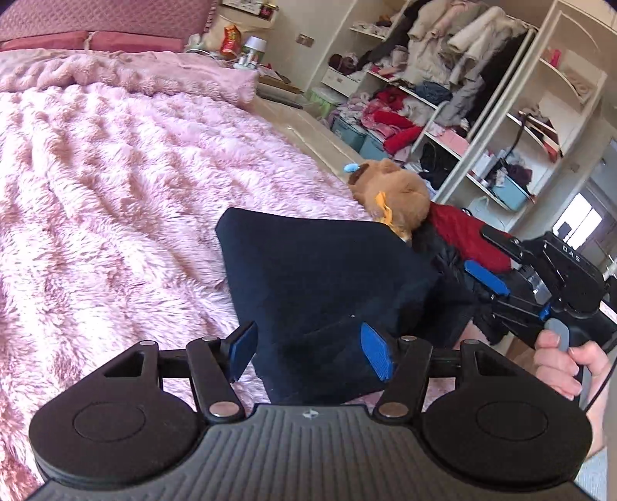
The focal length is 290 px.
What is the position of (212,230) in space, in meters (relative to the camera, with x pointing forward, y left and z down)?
(0.304, 0.103, -0.032)

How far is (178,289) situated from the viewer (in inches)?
9.17

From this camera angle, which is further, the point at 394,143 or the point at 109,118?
the point at 394,143

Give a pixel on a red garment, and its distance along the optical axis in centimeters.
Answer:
[462, 235], 58.9 centimeters

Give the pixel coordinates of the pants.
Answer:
(328, 278)

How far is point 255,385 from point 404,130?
1982 millimetres

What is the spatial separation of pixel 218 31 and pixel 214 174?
5.794ft

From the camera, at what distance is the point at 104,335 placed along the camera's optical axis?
0.568ft

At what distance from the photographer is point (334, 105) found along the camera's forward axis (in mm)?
2238

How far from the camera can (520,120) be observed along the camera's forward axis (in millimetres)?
1278

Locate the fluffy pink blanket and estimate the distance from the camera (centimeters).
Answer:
(115, 185), 28.4 centimeters

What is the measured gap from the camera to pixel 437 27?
1.374 metres

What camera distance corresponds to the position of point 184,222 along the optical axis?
295 mm

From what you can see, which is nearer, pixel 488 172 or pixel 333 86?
pixel 488 172

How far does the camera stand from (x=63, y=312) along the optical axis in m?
0.166

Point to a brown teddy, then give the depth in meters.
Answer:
[393,189], 0.574 meters

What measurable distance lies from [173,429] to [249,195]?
1.184 ft

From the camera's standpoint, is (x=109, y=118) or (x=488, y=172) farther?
(x=488, y=172)

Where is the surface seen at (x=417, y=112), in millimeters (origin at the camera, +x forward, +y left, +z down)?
(1712, -753, -1015)

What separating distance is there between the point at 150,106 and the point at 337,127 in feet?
6.468

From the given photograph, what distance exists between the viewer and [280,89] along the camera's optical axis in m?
1.357
